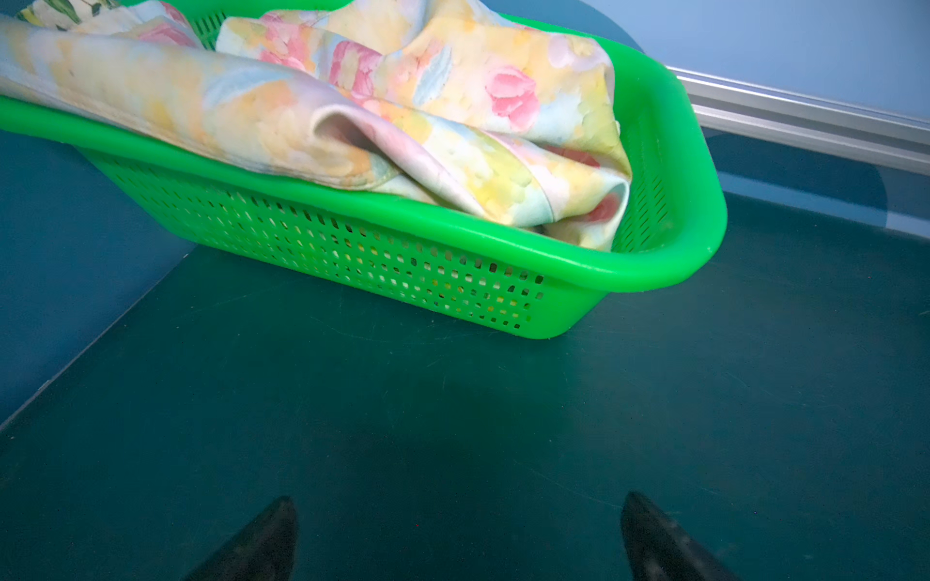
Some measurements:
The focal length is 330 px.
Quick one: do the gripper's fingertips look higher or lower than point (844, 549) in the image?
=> The gripper's fingertips are higher in the image.
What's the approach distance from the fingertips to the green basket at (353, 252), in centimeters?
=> 10.4 centimeters from the fingertips.
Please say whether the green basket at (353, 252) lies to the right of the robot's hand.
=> nope
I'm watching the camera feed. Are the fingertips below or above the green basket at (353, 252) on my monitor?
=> In the image, the fingertips are below the green basket at (353, 252).
